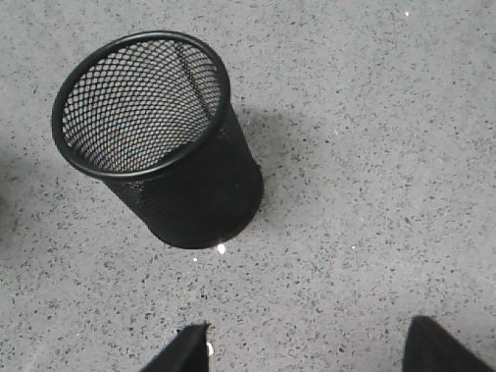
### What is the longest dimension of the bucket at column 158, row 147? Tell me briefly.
Roughly 126 mm at its longest.

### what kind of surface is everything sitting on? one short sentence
It's a light grey surface with dark speckles.

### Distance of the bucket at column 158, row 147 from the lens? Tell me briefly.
Somewhere near 322 mm.

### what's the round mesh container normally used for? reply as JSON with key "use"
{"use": "holding pens and pencils"}

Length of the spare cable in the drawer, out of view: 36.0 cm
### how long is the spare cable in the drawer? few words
36.0 cm

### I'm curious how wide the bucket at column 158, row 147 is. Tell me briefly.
83 mm wide.

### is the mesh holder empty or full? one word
Empty

